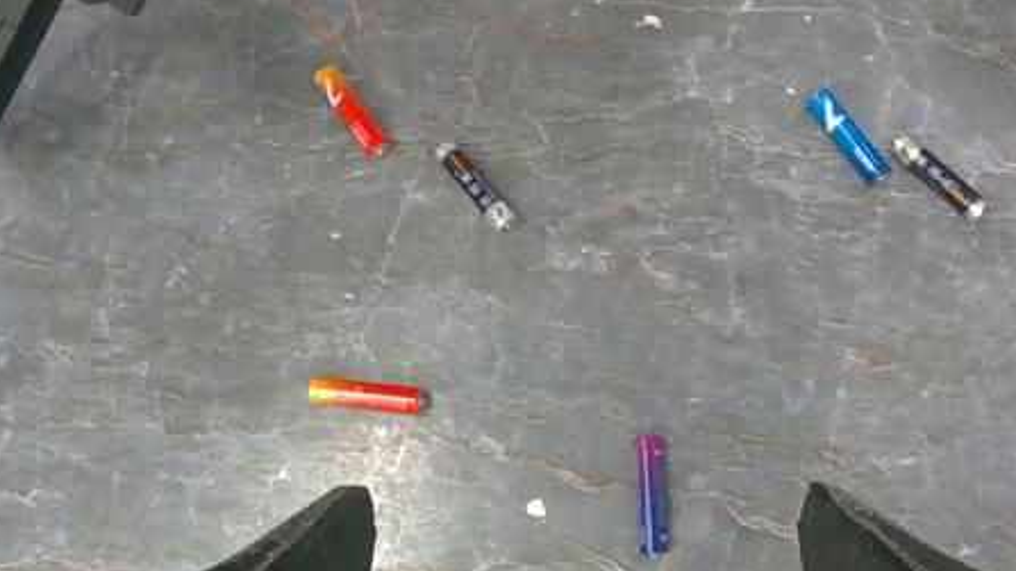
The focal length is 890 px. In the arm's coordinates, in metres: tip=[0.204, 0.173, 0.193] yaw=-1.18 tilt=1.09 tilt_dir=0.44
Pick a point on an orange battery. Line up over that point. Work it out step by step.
Orange battery: at (323, 392)
Where the gripper would land: (626, 548)
Offset right in the image ≈ -0.112 m
Offset up in the image ≈ 0.058 m
Image right, in the arm's axes = (cos(yaw), sin(yaw)) = (cos(-1.18), sin(-1.18)) = (0.381, -0.925)
Image up, in the arm's axes = (-sin(yaw), cos(yaw)) = (0.925, 0.381)
Move = offset right × image right + offset up × image up = -0.112 × (0.381, -0.925) + 0.058 × (0.925, 0.381) = (0.011, 0.126) m
New position = tip + move = (0.204, 0.173) + (0.011, 0.126) = (0.215, 0.299) m
Length of the move = √(0.011² + 0.126²) = 0.126 m
Lined up before the move (within 0.02 m)? 0.126 ≥ 0.02, so no
